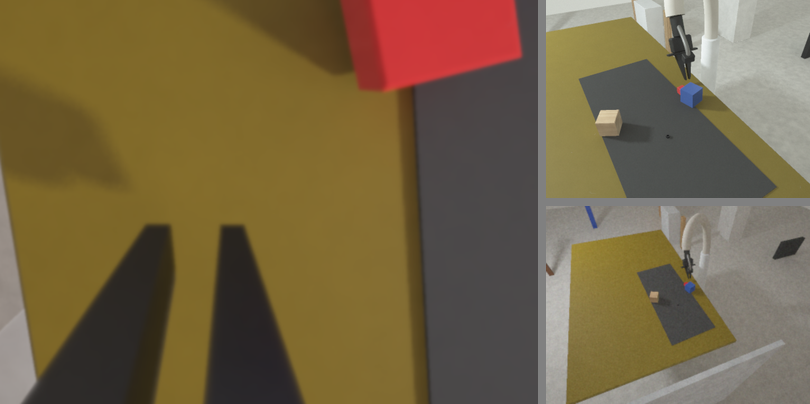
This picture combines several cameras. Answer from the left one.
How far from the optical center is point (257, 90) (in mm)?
109

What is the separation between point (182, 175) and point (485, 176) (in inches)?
2.72

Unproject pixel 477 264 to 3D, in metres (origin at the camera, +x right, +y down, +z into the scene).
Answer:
(0.048, 0.015, 0.117)

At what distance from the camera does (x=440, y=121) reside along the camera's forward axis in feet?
0.358

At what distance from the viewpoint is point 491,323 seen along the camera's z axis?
121mm

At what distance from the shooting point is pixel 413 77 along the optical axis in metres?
0.084

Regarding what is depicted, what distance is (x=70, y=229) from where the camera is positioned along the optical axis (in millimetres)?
117

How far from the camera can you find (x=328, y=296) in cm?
12.1

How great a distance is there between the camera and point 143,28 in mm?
106

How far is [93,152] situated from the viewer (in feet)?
0.368

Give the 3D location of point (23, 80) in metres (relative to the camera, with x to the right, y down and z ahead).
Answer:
(-0.056, -0.028, 0.108)

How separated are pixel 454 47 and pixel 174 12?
0.058 metres

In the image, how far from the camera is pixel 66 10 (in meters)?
0.105

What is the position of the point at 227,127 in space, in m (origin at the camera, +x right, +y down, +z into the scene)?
(-0.009, -0.017, 0.111)
